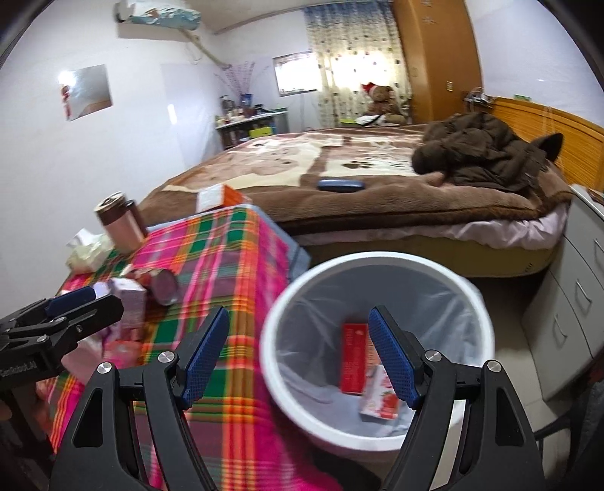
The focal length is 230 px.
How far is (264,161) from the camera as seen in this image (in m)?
1.100

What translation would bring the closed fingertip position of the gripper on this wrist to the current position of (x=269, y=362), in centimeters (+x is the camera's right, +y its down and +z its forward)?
(-2.5, 6.6, 6.7)

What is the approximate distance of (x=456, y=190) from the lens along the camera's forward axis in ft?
1.675

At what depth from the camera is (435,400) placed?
0.051m

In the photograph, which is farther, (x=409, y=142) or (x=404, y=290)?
(x=409, y=142)

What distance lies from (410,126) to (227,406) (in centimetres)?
192.3

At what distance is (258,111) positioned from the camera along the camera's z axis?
227.3 centimetres

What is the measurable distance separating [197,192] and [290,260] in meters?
0.539

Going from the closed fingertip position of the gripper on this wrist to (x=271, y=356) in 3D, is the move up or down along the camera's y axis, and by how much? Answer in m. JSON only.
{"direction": "down", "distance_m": 0.062}

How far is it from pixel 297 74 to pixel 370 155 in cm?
196.8

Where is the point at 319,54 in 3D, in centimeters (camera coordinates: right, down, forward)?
(25.0, -211.9, 184.5)

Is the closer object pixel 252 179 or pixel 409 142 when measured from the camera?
pixel 252 179

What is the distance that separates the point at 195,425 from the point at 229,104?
2970 mm

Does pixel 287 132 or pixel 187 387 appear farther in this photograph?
pixel 287 132

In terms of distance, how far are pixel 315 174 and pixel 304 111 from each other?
2.030m

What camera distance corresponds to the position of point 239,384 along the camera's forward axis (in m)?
0.185

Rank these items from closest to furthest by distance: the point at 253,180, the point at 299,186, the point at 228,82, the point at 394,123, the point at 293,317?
the point at 293,317
the point at 299,186
the point at 253,180
the point at 394,123
the point at 228,82

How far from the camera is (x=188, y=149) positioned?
6.208 ft

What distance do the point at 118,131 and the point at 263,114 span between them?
60.91 inches

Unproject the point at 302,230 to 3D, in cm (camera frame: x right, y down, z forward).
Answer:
(1.6, -5.3, 59.6)

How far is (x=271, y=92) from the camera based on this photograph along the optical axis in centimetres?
227.6

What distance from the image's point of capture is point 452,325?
0.223 meters

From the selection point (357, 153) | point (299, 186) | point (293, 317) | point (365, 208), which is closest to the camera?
point (293, 317)

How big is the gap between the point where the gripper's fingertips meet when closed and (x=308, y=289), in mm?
157

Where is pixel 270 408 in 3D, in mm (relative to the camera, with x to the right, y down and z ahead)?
(-25, 149, 184)

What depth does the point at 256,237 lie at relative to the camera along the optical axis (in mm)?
417

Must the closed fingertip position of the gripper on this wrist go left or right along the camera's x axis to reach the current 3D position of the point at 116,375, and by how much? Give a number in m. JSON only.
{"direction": "left", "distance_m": 0.068}
